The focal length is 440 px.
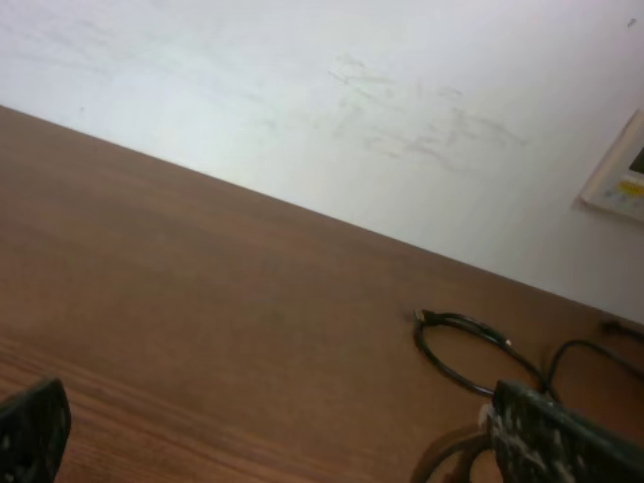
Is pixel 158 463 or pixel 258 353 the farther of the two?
pixel 258 353

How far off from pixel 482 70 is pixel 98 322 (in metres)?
0.507

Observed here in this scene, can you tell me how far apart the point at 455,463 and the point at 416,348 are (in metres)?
0.123

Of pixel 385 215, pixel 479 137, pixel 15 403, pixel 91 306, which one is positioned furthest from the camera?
pixel 385 215

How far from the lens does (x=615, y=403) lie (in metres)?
0.475

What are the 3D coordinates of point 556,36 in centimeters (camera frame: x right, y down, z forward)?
(26.9, -23.7, 52.6)

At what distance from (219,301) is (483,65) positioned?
421 mm

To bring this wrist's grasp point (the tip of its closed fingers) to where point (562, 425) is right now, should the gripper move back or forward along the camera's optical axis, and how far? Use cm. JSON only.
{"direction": "back", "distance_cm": 1.9}

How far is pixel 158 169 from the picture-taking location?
1.916ft

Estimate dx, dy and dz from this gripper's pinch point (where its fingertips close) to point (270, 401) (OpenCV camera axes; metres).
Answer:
(-0.029, 0.082, 0.219)

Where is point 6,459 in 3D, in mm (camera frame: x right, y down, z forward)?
(-54, 37, 69)

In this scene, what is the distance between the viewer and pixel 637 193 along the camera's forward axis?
597 millimetres

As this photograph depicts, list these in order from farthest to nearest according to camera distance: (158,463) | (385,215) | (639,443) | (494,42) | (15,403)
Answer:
(385,215)
(494,42)
(639,443)
(158,463)
(15,403)

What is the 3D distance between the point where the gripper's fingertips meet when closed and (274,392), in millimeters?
242

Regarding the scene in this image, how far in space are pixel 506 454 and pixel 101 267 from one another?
0.365 m

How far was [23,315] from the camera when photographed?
0.295 meters

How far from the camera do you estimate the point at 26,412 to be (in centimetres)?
7.4

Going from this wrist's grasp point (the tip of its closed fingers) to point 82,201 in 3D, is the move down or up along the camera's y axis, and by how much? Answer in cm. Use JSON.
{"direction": "up", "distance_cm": 7.8}

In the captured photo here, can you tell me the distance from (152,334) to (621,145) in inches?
23.23

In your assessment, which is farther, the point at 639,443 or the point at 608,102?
the point at 608,102

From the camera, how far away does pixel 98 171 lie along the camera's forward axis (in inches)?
20.49

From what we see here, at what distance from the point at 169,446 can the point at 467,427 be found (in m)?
0.238

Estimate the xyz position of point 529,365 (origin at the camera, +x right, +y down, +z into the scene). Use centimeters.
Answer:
(21.5, 13.0, 47.5)

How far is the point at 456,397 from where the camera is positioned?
39.3cm

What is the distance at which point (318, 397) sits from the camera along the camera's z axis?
33.4cm

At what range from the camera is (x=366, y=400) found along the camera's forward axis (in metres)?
0.350

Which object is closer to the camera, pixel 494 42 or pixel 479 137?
pixel 494 42
